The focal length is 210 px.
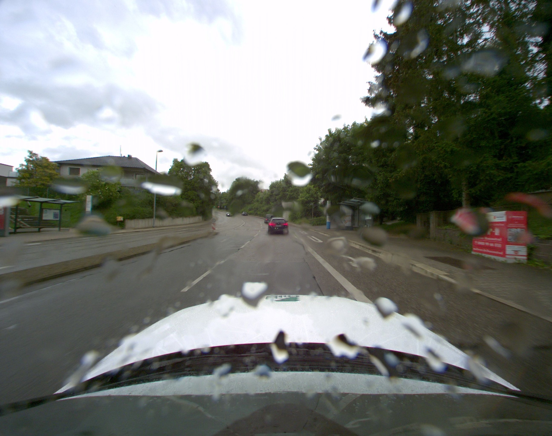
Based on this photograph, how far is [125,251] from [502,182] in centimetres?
1674

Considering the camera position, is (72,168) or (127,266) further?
(72,168)

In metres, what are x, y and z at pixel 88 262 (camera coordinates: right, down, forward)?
(-6.11, 1.43, 6.60)

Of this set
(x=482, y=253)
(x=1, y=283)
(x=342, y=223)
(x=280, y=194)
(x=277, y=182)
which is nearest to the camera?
(x=1, y=283)

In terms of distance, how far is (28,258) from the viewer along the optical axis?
8201 millimetres

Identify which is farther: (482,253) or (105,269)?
(482,253)

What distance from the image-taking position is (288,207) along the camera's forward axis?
184 ft

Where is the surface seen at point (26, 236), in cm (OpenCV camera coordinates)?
(-1883, 147, 1536)

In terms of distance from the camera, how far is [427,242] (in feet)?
37.3

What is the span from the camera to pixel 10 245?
12530mm

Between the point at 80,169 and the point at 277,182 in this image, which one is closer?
the point at 80,169

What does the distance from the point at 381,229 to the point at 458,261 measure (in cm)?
1426

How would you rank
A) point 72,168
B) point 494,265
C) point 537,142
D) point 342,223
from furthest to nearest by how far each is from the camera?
point 72,168 → point 342,223 → point 537,142 → point 494,265

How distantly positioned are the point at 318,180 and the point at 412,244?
1528cm

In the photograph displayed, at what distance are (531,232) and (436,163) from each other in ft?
14.2

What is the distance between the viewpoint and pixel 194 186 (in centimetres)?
4027

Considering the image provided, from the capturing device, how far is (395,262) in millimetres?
7012

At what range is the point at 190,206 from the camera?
38.2 m

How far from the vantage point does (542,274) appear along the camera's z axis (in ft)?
16.9

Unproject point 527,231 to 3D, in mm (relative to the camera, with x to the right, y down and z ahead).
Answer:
(7807, 473, 6512)

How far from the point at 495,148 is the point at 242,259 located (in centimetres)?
1159

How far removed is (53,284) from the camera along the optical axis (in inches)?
188

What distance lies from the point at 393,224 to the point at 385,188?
13752 millimetres
